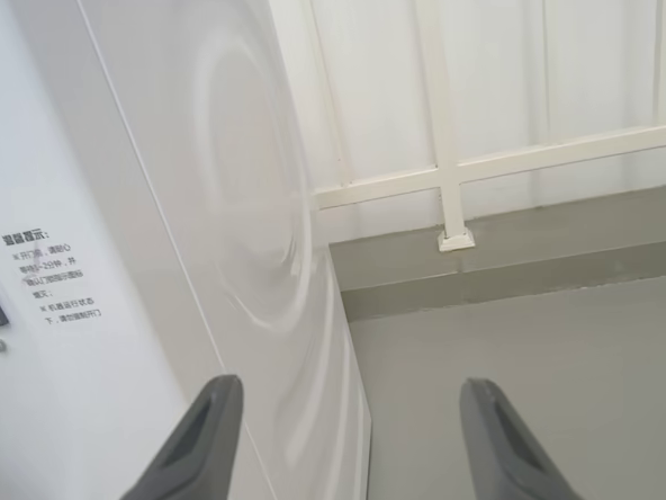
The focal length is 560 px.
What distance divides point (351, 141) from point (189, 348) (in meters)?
0.946

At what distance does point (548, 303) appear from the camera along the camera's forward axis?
105.5 centimetres

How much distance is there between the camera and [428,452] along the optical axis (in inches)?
29.84

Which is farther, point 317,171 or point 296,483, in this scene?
point 317,171

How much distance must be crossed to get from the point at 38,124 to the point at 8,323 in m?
0.121

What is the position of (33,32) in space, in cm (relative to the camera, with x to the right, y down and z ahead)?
(-11.4, -8.2, 22.6)

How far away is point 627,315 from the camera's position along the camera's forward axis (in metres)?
0.949

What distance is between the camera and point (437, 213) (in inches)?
50.69

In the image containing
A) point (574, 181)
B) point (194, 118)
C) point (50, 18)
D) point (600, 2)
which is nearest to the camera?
point (50, 18)

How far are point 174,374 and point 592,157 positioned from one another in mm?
1043

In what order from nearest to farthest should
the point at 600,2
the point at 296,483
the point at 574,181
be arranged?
the point at 296,483, the point at 600,2, the point at 574,181

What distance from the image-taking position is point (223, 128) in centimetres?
41.2

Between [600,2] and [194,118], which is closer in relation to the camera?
[194,118]

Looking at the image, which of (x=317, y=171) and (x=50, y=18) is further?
(x=317, y=171)

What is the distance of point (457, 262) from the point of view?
1135mm

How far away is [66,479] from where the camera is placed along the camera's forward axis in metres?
0.320

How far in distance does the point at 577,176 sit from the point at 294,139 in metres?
0.805

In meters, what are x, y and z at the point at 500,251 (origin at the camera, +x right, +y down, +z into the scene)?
(0.340, 0.007, 1.139)

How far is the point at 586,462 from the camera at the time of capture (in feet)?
2.181

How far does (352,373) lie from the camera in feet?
2.448

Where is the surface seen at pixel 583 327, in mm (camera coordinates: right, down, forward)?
(438, 135, 953)

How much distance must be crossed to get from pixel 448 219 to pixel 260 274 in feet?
2.681

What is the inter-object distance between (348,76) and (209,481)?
44.58 inches
